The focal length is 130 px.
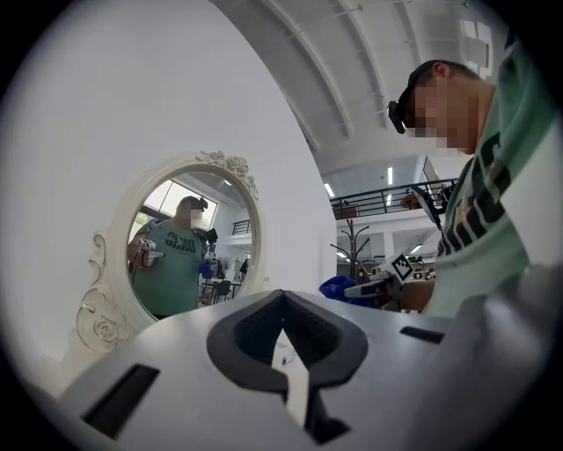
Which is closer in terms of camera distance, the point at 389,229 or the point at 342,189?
the point at 389,229

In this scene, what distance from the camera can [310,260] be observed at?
103.9 centimetres

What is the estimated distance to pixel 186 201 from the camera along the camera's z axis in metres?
0.388

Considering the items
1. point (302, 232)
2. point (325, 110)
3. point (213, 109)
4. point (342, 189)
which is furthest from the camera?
point (342, 189)

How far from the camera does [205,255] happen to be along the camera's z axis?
0.429 metres

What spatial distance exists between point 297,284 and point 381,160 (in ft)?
18.938

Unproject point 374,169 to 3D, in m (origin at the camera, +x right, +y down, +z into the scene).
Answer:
(3.760, -2.254, 4.514)

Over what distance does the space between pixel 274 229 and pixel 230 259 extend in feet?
0.917

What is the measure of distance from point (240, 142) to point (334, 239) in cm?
172.0

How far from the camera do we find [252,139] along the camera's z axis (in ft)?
2.104

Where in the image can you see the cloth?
(342, 285)

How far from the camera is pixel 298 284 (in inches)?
32.60

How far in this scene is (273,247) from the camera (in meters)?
0.663

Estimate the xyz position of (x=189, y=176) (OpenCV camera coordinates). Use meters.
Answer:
(-0.315, -0.166, 0.386)

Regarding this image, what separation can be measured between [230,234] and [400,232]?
3.912 metres

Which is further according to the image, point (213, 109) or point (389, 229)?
point (389, 229)

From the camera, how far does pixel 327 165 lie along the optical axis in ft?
16.295

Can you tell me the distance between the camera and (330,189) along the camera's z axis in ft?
17.900
